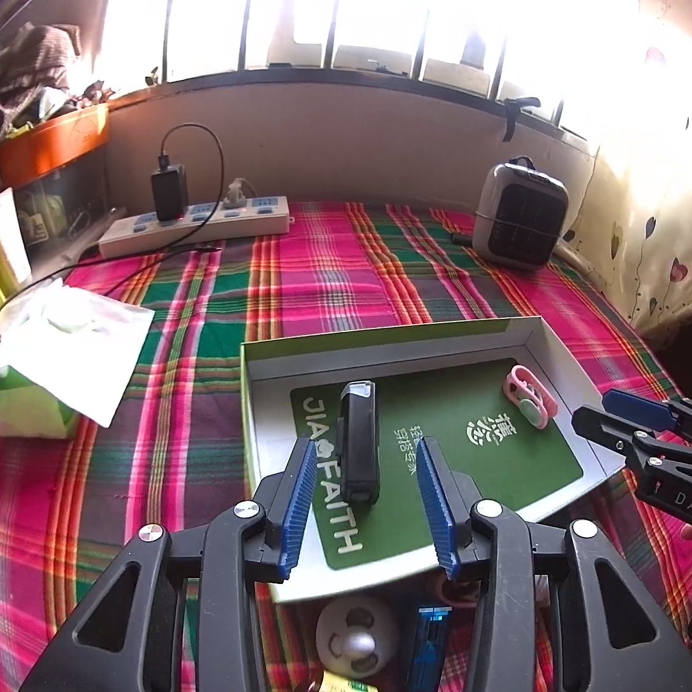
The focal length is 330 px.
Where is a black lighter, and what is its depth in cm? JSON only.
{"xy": [360, 442], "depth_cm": 16.5}
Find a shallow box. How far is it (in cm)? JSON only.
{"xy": [392, 341], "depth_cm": 22.6}
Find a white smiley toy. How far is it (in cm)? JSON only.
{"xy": [357, 634], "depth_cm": 10.3}
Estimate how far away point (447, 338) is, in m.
0.240
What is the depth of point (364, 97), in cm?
38.9
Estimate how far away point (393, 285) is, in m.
0.320
